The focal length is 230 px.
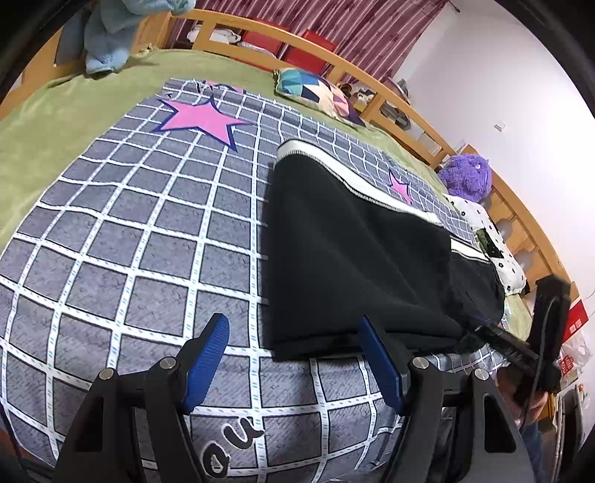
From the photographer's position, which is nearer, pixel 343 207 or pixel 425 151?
pixel 343 207

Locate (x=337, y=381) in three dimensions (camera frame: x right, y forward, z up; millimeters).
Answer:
(32, 148, -89)

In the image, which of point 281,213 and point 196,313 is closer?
point 196,313

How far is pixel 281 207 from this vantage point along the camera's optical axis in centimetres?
20.2

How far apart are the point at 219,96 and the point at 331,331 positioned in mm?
454

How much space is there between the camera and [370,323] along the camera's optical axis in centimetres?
10.2

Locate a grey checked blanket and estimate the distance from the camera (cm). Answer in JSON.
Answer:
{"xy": [130, 242], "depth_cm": 13.4}

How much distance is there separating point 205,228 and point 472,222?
1282mm

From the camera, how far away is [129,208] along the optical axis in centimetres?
14.8

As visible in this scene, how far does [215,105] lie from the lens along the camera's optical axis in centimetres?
33.6

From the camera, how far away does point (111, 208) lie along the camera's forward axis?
138 mm

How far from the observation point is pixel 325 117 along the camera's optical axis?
2.231 feet

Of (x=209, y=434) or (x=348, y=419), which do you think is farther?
(x=348, y=419)

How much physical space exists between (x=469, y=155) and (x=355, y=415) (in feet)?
5.59

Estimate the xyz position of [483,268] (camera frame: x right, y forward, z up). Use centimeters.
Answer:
(50.6, 45.8, -2.4)

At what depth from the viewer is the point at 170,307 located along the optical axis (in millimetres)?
125

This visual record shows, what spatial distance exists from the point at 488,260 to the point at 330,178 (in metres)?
0.59

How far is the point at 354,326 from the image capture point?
139 millimetres

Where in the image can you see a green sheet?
(48,123)
